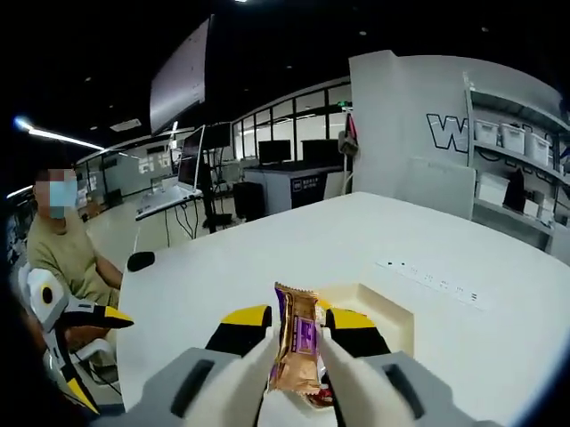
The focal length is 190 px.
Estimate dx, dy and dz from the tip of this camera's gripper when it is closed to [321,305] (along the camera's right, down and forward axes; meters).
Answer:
(0.030, 0.077, 0.153)

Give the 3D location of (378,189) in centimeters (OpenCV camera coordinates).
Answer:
(115.7, -48.2, 241.9)

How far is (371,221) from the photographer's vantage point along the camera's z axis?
2.159 feet

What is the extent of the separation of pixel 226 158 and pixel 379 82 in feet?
14.825

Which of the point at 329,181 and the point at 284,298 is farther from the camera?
the point at 329,181

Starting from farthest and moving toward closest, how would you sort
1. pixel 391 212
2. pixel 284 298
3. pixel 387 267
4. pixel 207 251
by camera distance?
pixel 391 212 > pixel 207 251 > pixel 387 267 > pixel 284 298

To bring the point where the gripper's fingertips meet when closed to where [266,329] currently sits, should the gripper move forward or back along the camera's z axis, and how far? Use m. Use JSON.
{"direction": "back", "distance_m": 0.049}

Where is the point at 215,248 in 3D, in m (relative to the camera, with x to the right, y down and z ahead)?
(-0.234, 0.073, 0.504)

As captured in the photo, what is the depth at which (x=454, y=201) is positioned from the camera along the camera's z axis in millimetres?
1719

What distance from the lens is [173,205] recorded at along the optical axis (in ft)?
1.825

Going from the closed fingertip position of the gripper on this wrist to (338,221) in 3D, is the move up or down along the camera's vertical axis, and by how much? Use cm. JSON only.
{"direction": "up", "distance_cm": 6.4}

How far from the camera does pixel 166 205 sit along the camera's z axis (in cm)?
53.6

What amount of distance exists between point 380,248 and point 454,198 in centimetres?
217.5

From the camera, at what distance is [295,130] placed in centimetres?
401.1

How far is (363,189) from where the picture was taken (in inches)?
101.52

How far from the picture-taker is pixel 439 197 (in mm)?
1883

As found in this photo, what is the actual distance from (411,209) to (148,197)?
122.2 cm

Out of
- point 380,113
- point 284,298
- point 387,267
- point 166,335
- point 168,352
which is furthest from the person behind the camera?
point 380,113

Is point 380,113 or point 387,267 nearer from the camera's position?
point 387,267

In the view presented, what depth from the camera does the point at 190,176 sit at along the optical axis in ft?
2.069

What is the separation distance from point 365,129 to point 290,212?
2.194m

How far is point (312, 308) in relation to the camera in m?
0.129

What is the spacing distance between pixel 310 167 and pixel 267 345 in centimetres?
251.3

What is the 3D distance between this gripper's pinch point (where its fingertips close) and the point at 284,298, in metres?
0.021

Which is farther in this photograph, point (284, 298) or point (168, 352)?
point (168, 352)

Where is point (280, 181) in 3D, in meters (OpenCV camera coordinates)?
(-0.197, -0.515, 2.282)

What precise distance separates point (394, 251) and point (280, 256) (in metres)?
0.307
